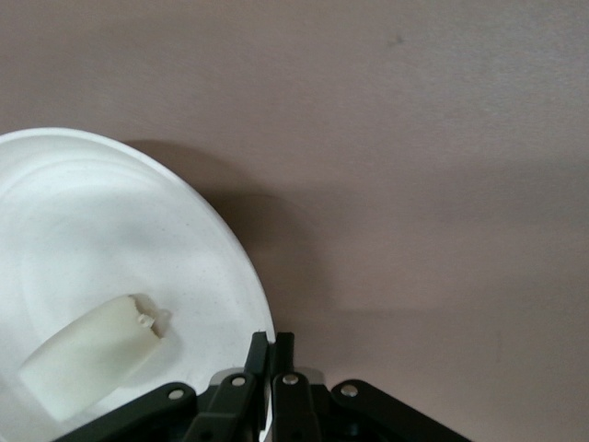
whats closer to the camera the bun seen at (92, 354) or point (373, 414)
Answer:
Point (373, 414)
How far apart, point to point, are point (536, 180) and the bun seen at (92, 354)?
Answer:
8.7 in
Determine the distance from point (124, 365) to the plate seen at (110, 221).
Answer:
2.7 in
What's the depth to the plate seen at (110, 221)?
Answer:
6.7 in
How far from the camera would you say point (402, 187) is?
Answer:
6.8 in
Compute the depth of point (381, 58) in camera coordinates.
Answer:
6.3 in
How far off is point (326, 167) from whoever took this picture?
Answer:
6.8 in
